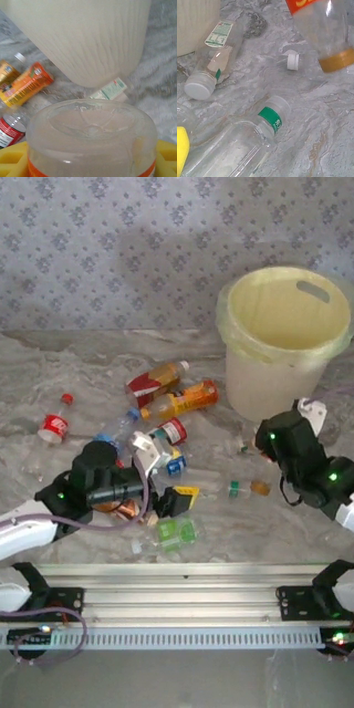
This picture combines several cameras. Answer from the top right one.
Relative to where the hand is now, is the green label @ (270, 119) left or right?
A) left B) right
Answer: A)
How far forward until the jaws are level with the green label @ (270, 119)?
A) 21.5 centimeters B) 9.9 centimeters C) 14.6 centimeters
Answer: C)
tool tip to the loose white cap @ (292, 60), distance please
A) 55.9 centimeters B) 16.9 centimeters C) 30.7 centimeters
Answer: C)
